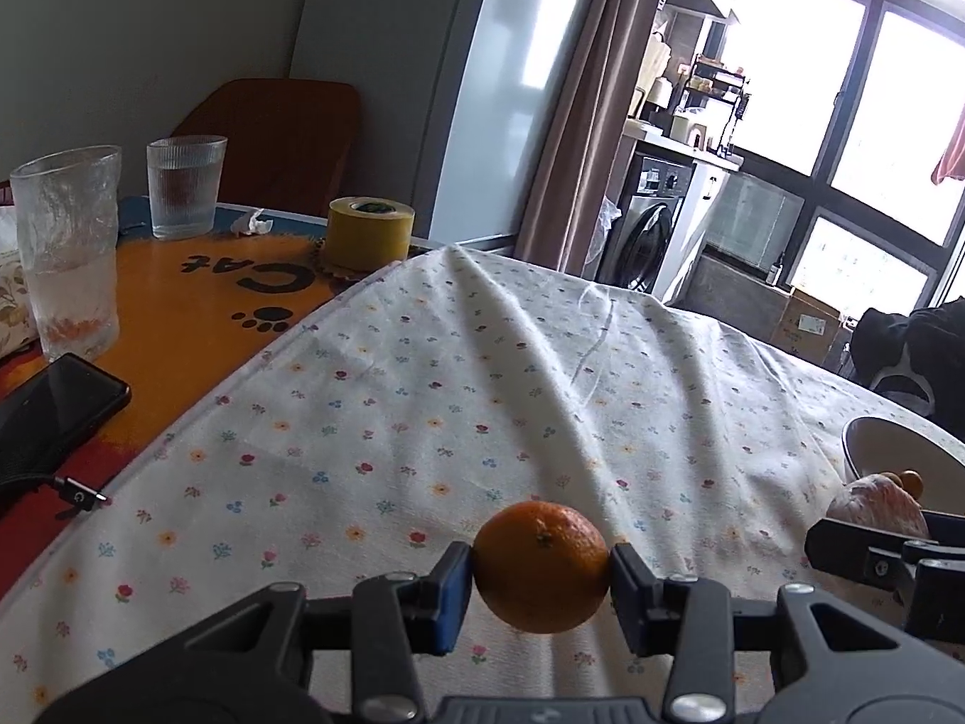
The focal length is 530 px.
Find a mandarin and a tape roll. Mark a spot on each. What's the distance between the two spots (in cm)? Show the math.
Mandarin: pixel (541, 565), depth ≈ 13.4 cm
Tape roll: pixel (370, 232), depth ≈ 41.4 cm
Offset across the image ≈ 25.1 cm
Depth offset = 41.4 − 13.4 = 28.0 cm
Distance = √(offset across the image² + depth offset²) = √(25.1² + 28.0²) = 37.6 cm
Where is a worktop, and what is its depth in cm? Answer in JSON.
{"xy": [193, 295], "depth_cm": 32.9}
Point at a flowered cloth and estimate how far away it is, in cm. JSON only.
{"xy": [422, 396], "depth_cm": 29.4}
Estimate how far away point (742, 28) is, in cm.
211.5
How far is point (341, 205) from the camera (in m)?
0.423
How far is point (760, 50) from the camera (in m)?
2.138
